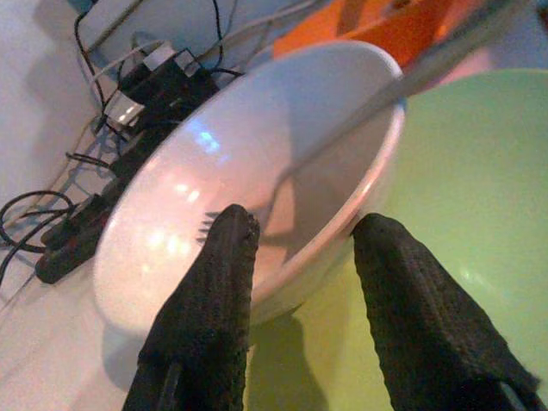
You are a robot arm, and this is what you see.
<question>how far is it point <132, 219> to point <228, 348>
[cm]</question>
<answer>15.2</answer>
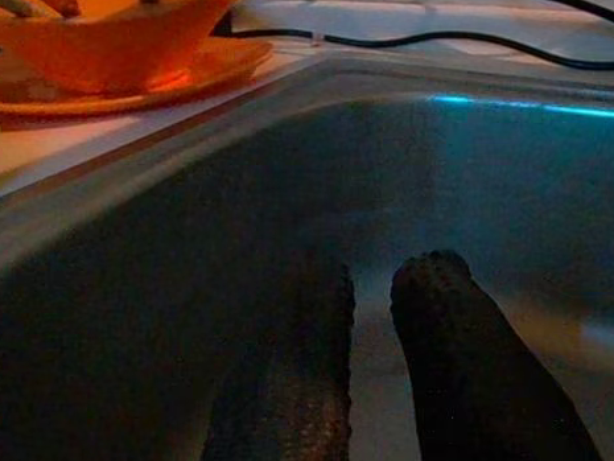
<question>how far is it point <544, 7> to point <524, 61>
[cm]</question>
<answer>4.1</answer>
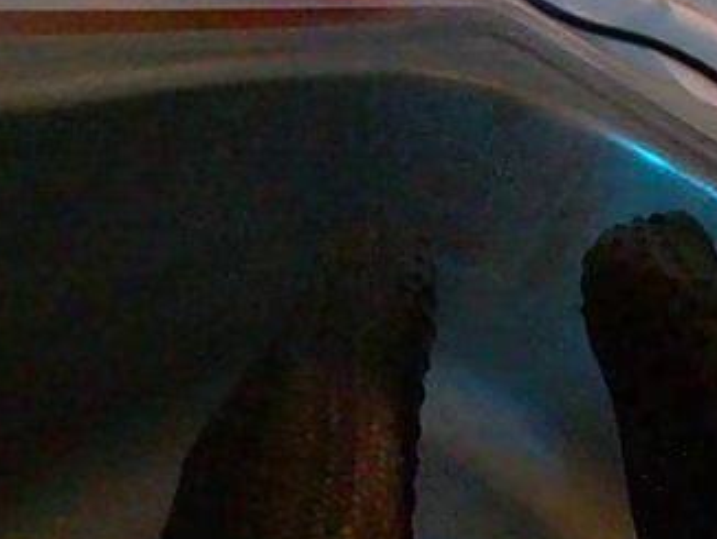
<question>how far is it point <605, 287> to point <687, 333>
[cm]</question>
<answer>1.7</answer>
